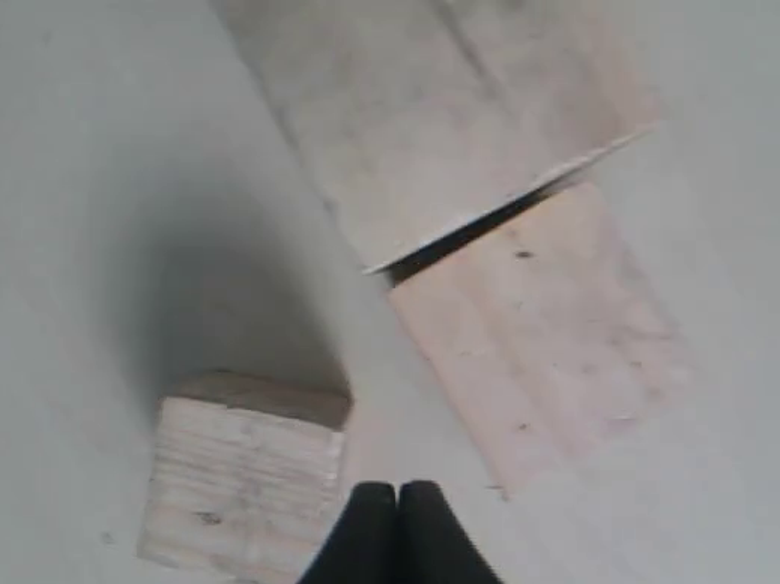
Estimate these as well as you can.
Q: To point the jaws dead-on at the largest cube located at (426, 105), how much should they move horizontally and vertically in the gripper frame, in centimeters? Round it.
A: right: 1 centimeter, up: 6 centimeters
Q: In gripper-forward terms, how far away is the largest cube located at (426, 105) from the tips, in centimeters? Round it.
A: 7 centimeters
